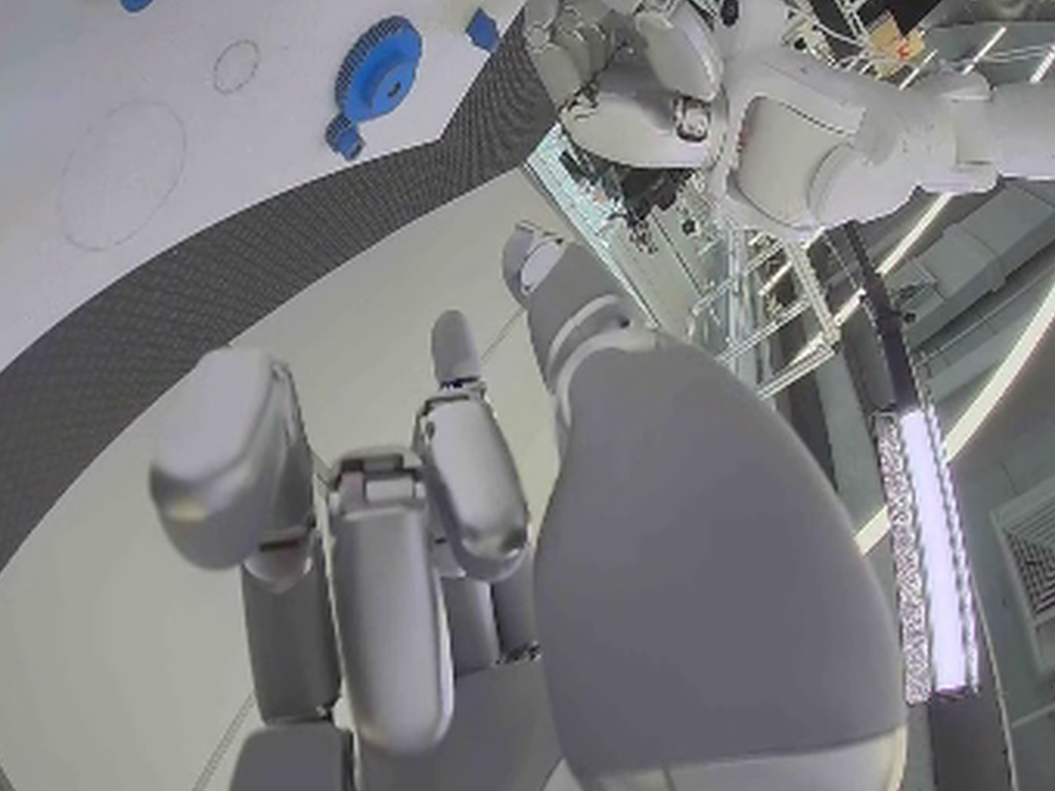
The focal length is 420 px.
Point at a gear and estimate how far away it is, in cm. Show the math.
Pixel: (386, 66)
Edges: (354, 121), (405, 18)
Size in pixels = √((405 - 354)² + (121 - 18)²) = 115 px
True size ≈ 6.1 cm
Depth = focal length × true size / size in pixels = 420 × 6.1 / 115 = 22.3 cm
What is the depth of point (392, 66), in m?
0.210
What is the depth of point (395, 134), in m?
0.319
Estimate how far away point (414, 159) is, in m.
0.395
